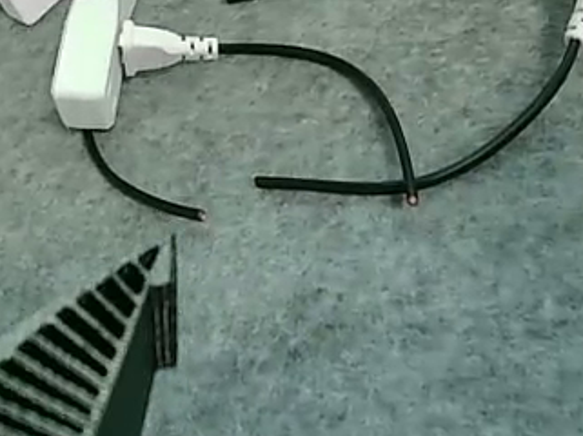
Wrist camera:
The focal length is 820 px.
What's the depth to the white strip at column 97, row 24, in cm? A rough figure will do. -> 30 centimeters
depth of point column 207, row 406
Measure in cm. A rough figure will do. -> 25 centimeters
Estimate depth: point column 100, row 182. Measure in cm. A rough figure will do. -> 31 centimeters
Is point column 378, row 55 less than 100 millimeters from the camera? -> No
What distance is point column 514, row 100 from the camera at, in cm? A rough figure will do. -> 28 centimeters
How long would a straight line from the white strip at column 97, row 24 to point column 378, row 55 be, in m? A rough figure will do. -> 0.11 meters
